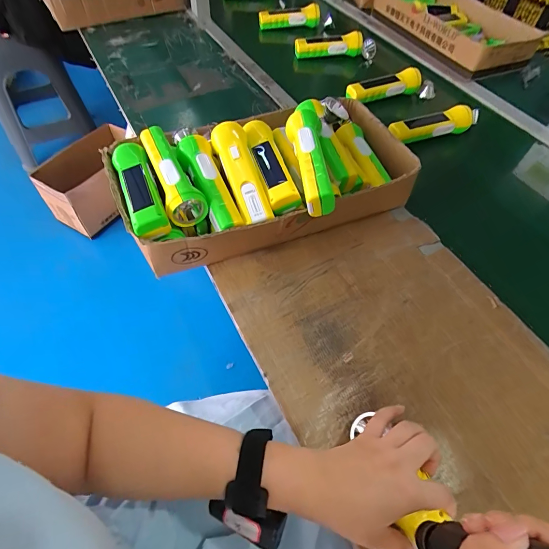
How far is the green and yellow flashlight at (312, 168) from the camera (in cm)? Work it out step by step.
Endpoints: (299, 109), (322, 216)
Actual span ≈ 15.1 cm
Span in the image = √((322 - 299)² + (216 - 109)²) = 109 px
Focal length ≈ 340 px
Depth = focal length × actual span / span in the image = 340 × 15.1 / 109 = 47.1 cm
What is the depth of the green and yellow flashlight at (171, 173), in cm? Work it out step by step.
Endpoints: (156, 126), (192, 226)
Actual span ≈ 14.8 cm
Span in the image = √((192 - 156)² + (226 - 126)²) = 106 px
Depth = focal length × actual span / span in the image = 340 × 14.8 / 106 = 47.5 cm
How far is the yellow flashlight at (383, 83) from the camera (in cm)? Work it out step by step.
Endpoints: (346, 97), (421, 76)
Actual span ≈ 17.7 cm
Span in the image = √((421 - 346)² + (97 - 76)²) = 78 px
Depth = focal length × actual span / span in the image = 340 × 17.7 / 78 = 77.2 cm
